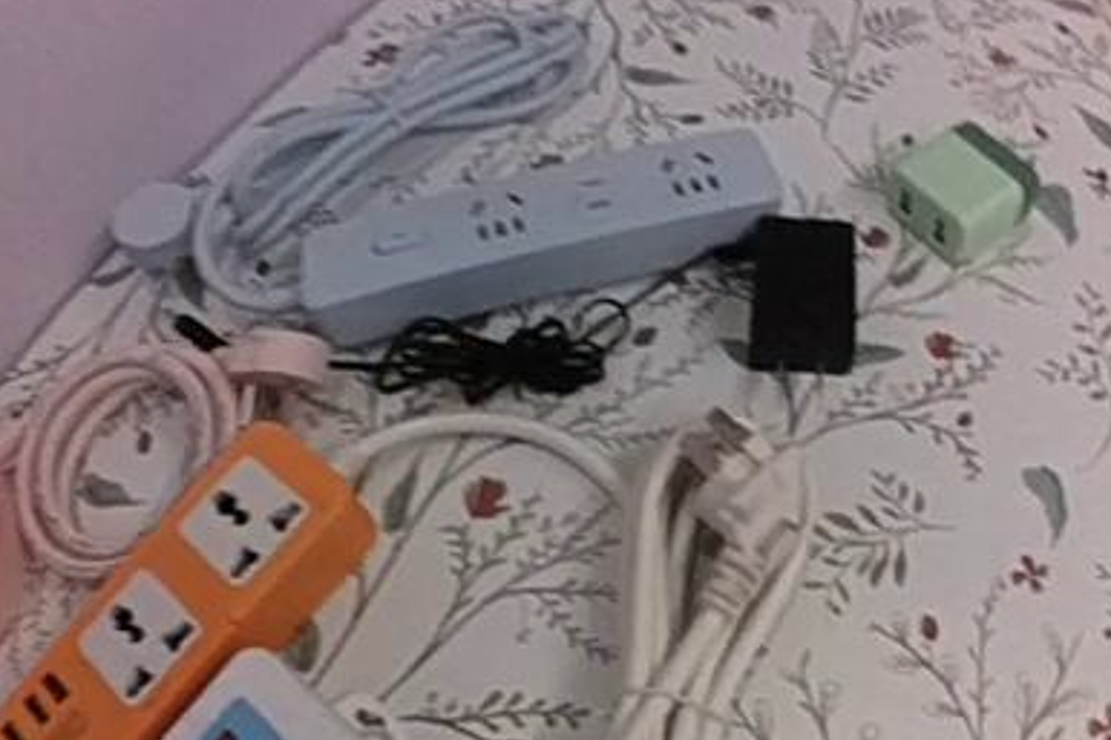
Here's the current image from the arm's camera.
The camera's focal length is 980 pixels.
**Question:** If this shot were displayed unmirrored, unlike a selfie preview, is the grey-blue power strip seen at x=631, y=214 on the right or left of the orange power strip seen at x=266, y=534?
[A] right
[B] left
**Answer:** [A] right

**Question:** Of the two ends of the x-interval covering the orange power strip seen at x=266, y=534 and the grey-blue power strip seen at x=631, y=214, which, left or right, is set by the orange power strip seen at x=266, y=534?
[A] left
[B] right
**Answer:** [A] left

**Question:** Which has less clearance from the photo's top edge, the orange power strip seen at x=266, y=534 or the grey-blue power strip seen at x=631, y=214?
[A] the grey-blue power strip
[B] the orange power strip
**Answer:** [A] the grey-blue power strip

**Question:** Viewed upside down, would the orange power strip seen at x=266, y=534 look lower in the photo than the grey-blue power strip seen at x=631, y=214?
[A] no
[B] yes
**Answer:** [A] no

